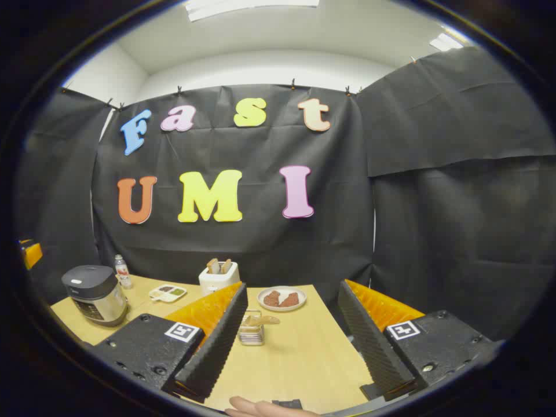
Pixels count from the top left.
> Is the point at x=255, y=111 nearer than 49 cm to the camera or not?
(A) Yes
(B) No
(B) No
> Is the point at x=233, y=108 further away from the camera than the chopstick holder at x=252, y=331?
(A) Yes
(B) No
(A) Yes
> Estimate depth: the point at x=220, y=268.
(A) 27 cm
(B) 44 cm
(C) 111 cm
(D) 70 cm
(D) 70 cm
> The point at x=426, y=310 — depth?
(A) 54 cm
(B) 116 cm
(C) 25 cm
(A) 54 cm
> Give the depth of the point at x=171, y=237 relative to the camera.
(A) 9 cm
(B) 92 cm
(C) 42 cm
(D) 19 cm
(B) 92 cm
